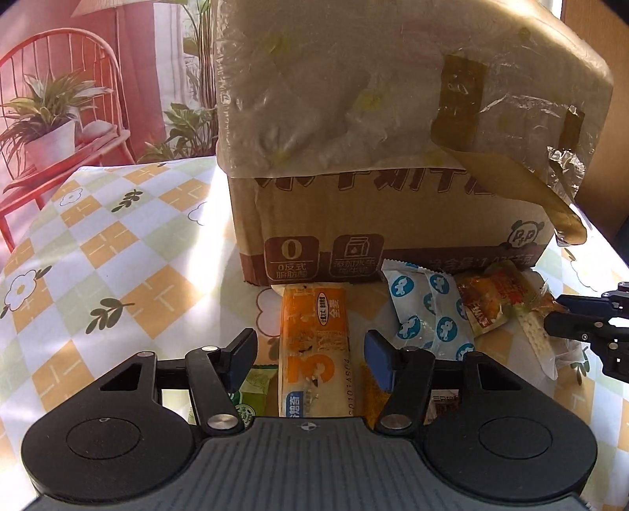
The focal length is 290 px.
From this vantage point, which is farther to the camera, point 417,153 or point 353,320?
point 353,320

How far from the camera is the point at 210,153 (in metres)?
0.874

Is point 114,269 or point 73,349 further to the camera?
point 114,269

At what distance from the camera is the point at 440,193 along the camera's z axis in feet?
0.546

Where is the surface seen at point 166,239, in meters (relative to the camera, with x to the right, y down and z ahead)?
(-0.133, -0.026, 0.254)

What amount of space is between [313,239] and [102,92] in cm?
69.0

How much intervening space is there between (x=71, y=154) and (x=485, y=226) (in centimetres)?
78.5

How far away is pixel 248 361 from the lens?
121mm

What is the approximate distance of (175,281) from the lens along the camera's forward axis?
220 millimetres

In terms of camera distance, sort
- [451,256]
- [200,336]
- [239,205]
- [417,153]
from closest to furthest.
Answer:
1. [417,153]
2. [239,205]
3. [200,336]
4. [451,256]

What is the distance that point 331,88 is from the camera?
0.383 ft

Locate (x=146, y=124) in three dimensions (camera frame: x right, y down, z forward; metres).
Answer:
(-0.432, -0.379, 0.630)

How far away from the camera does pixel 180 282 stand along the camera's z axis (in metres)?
0.220

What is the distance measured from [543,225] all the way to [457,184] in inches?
4.74

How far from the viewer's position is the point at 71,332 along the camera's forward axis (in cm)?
17.5

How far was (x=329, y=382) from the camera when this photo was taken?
14.1 cm

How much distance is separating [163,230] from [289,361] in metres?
0.193

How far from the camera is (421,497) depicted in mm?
37

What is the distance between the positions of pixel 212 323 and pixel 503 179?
202 millimetres

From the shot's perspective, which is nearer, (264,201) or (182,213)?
(264,201)

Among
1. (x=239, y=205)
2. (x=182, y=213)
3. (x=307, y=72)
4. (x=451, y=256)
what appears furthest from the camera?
(x=182, y=213)

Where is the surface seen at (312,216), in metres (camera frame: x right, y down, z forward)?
(0.002, -0.029, 0.172)

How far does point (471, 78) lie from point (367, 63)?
0.188 ft
